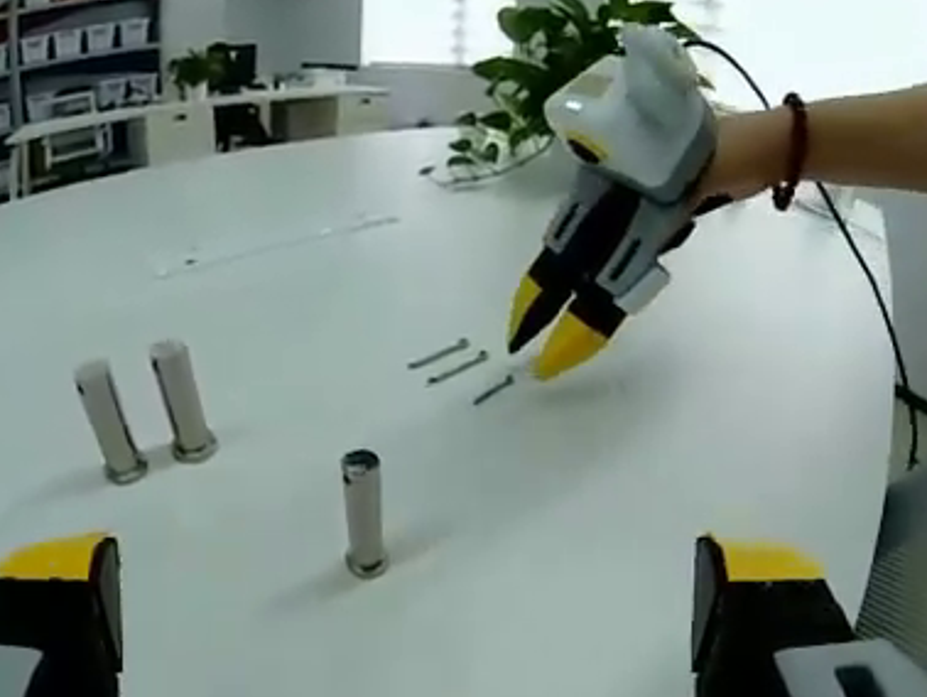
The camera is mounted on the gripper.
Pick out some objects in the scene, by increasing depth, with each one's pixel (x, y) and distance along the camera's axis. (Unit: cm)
- silver metal cylinder: [366, 555]; 19.6 cm
- silver metal cylinder: [94, 379]; 21.1 cm
- silver metal cylinder: [194, 440]; 25.3 cm
- white office desk: [175, 131]; 256.2 cm
- green potted plant: [192, 72]; 291.2 cm
- white storage bin: [35, 47]; 341.1 cm
- white storage bin: [99, 38]; 377.6 cm
- white storage bin: [133, 30]; 394.2 cm
- white storage bin: [111, 92]; 406.0 cm
- white storage bin: [141, 89]; 423.3 cm

